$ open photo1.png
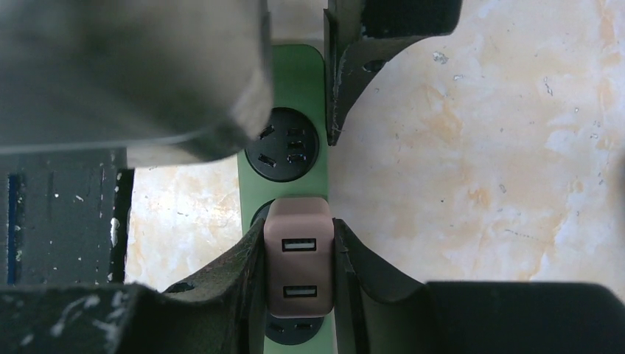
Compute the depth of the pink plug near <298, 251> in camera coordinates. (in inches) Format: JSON {"value_in": 4.6}
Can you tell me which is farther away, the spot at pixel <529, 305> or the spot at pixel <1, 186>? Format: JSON {"value": "spot at pixel <1, 186>"}
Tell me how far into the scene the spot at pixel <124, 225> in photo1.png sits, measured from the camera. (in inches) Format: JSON {"value_in": 7.8}
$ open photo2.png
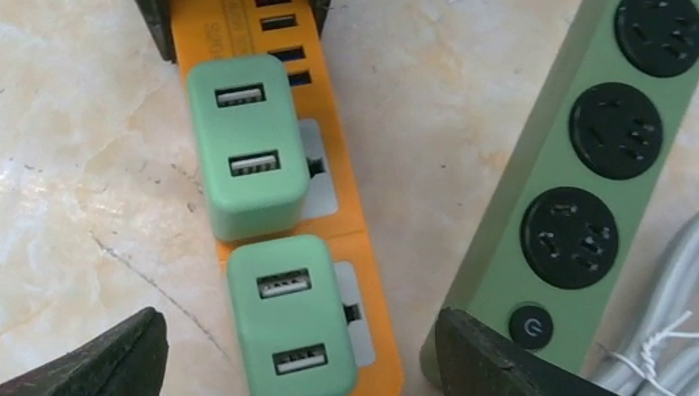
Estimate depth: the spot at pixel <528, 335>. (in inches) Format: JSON {"value_in": 7.7}
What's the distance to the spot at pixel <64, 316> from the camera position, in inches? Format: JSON {"value_in": 7.9}
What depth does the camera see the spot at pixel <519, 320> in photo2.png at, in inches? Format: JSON {"value_in": 7.7}
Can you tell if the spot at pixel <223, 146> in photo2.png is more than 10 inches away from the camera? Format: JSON {"value": false}
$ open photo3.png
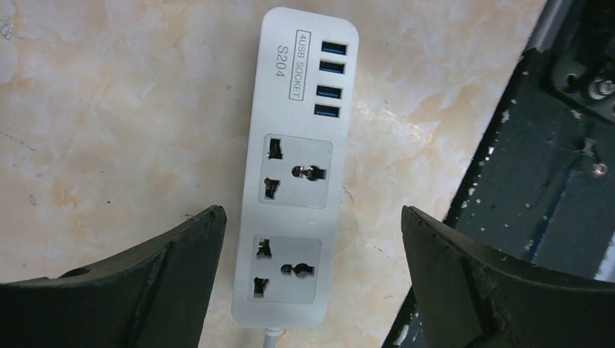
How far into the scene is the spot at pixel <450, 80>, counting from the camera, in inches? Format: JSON {"value_in": 7.8}
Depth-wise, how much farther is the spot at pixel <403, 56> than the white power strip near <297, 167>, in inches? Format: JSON {"value_in": 1.5}
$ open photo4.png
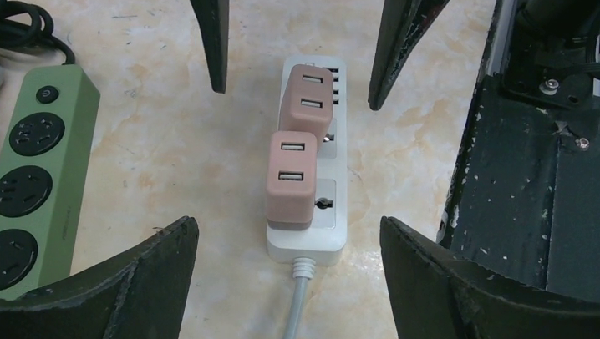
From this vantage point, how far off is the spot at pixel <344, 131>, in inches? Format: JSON {"value_in": 10.0}
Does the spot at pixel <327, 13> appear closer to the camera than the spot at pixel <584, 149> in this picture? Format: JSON {"value": false}
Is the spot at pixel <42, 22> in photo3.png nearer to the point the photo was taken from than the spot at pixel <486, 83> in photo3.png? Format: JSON {"value": true}
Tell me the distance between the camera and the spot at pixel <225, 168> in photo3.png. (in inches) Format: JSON {"value_in": 7.0}
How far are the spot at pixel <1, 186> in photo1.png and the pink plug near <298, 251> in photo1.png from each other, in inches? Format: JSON {"value_in": 7.7}
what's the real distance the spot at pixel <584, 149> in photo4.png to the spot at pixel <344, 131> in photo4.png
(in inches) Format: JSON {"value_in": 7.4}
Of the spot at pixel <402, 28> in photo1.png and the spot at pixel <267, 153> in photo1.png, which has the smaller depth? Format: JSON {"value": "spot at pixel <402, 28> in photo1.png"}
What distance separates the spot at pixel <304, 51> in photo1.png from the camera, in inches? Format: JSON {"value_in": 5.9}
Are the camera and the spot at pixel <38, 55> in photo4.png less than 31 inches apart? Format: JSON {"value": true}
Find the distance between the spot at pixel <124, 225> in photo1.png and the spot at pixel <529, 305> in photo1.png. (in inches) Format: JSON {"value_in": 8.5}
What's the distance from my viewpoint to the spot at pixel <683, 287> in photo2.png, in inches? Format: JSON {"value_in": 8.2}
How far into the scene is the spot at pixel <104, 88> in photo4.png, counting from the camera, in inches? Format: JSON {"value_in": 12.0}
